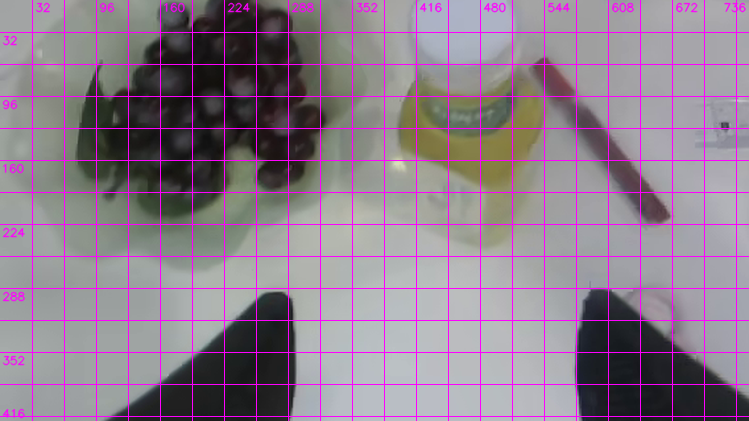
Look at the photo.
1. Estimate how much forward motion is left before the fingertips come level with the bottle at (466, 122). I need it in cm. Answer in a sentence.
I'd say 14.5 cm.
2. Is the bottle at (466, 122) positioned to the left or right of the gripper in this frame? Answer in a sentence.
I'd say right.
